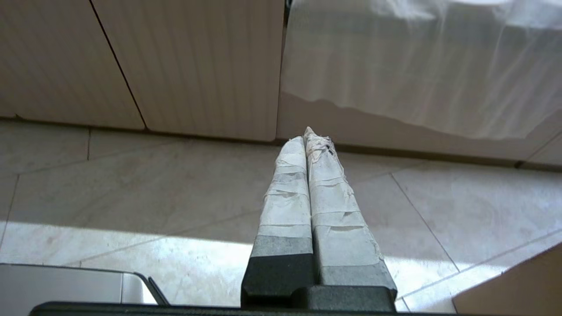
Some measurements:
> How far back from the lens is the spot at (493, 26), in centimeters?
Close to 60.3 cm.
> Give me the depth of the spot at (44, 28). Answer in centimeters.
Looks like 65.8 cm.
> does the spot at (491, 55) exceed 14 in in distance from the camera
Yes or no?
yes
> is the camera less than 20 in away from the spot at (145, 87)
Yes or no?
no
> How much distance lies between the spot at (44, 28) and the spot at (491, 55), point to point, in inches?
Approximately 41.1 in.
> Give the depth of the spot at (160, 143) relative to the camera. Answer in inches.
The depth is 37.5 in.
